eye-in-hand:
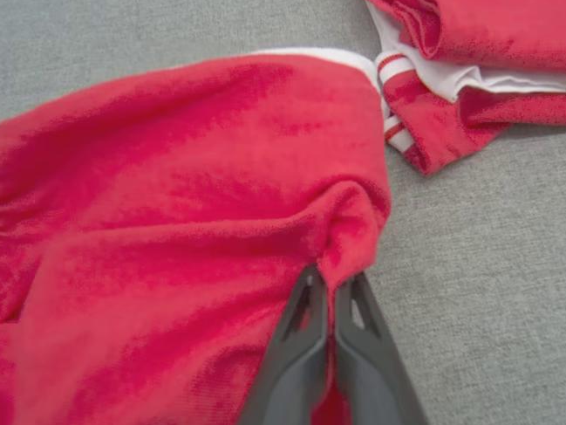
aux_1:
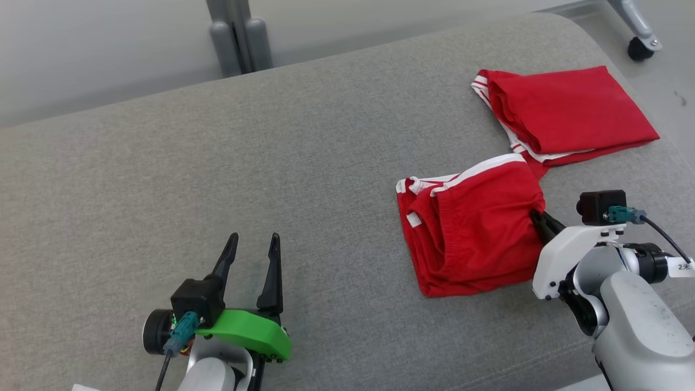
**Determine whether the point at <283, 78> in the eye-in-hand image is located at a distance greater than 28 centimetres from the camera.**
no

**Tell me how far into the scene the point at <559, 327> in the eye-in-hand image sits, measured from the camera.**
12.8 centimetres

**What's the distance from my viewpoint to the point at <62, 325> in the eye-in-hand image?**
11.9 centimetres

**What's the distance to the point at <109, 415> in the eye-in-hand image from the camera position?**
10.9 centimetres

